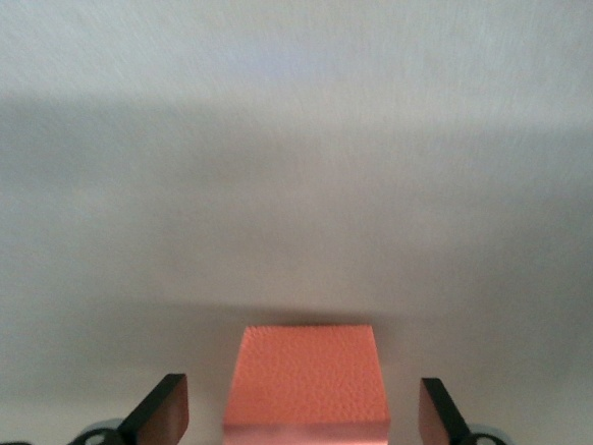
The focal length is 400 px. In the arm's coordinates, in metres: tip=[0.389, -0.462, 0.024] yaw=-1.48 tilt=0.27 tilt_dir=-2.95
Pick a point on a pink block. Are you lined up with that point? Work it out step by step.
Pink block: at (307, 425)
Spot straight below the gripper: (304, 397)
Error right in the picture ≈ 0.002 m
Error up in the picture ≈ 0.012 m (as if seen from straight overhead; perspective puts the point's pixel below the landing spot)
Picture right, in the arm's axes = (cos(yaw), sin(yaw)) = (cos(-1.48), sin(-1.48)) = (0.091, -0.996)
Picture up, in the arm's axes = (-sin(yaw), cos(yaw)) = (0.996, 0.091)
Move = error right · picture right + error up · picture up = 0.002 · (0.091, -0.996) + 0.012 · (0.996, 0.091) = (0.012, -0.001) m
Goal = tip + move = (0.389, -0.462) + (0.012, -0.001) = (0.401, -0.463) m
Distance to move = √(0.012² + (-0.001)²) = 0.012 m
Lined up (within 0.02 m)? 0.012 < 0.02, so yes
